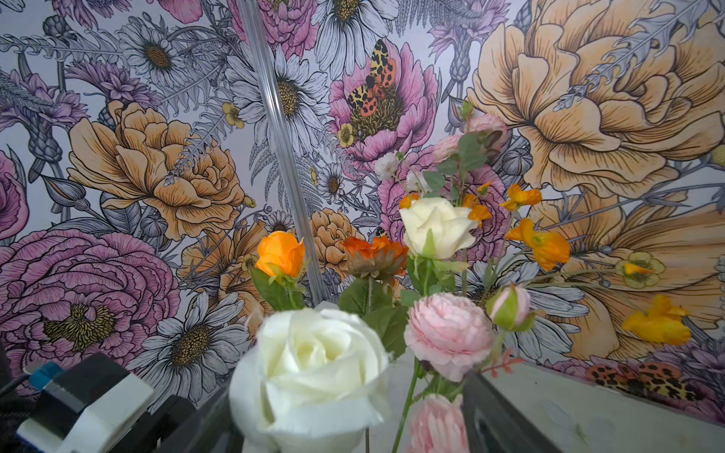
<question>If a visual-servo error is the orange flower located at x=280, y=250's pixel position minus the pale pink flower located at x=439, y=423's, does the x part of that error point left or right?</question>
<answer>Left</answer>
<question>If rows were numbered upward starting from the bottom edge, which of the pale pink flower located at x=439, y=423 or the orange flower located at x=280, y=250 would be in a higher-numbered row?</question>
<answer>The orange flower</answer>
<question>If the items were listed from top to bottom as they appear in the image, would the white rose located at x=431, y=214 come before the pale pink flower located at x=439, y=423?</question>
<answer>Yes</answer>
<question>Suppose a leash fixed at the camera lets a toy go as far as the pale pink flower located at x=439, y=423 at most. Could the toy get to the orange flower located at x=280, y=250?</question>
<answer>No</answer>
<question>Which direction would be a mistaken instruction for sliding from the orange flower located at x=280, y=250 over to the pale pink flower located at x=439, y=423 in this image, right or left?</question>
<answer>Left</answer>
